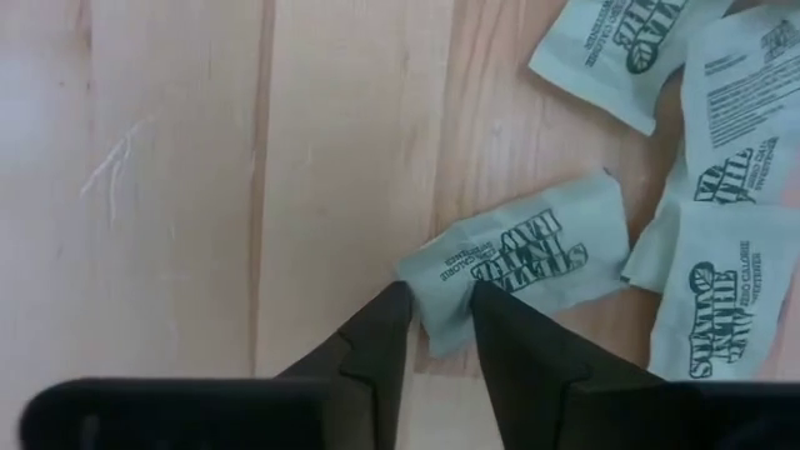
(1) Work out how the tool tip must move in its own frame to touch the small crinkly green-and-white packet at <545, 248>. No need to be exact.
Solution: The small crinkly green-and-white packet at <545, 248> is 28 millimetres to the right, 12 millimetres up and 4 millimetres forward.
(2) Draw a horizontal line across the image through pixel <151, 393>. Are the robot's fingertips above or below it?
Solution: The robot's fingertips appear above pixel <151, 393> in the image.
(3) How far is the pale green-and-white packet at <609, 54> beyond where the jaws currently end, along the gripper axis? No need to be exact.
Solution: About 18 millimetres, forward only.
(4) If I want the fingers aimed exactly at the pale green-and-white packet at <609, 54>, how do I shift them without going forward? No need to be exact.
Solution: Move 43 millimetres to the right and 61 millimetres up to align with the pale green-and-white packet at <609, 54>.
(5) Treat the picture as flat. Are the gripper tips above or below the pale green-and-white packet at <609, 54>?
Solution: The gripper tips appear below the pale green-and-white packet at <609, 54> in the picture.
